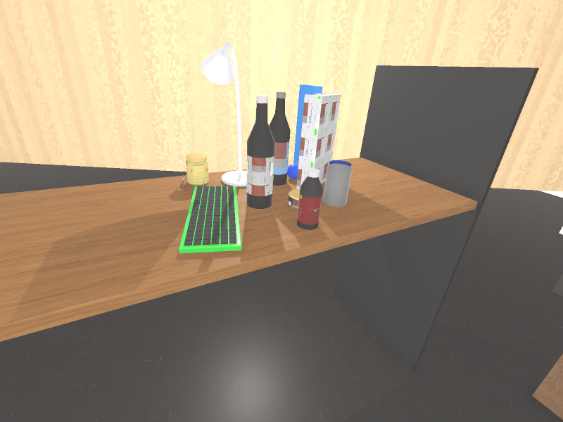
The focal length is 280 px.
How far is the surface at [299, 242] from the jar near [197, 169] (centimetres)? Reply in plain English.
I'd say 45.3 cm.
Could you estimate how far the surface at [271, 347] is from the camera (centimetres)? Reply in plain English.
Maybe 141.4 cm.
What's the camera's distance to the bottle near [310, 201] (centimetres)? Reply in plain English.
Approximately 68.9 cm.
